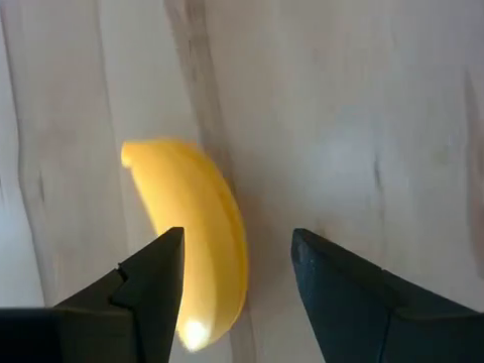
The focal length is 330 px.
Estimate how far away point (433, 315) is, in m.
0.06
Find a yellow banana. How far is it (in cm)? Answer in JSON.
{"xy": [185, 193], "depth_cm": 13.3}
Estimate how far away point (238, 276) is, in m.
0.13
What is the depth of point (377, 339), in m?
0.06
